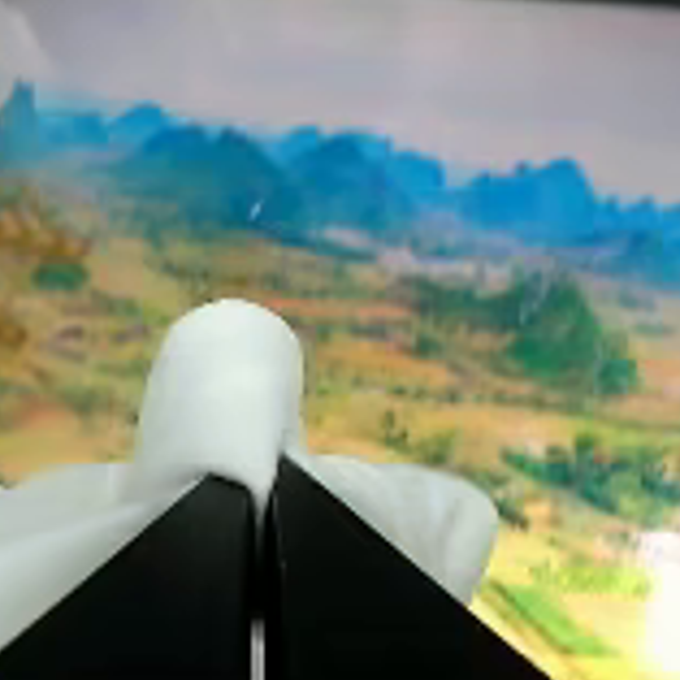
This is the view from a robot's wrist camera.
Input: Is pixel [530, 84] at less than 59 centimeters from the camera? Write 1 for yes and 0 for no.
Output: 0
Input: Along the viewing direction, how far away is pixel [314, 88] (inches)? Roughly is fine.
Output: 37 inches
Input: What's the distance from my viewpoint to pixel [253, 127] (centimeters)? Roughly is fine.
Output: 91 centimeters
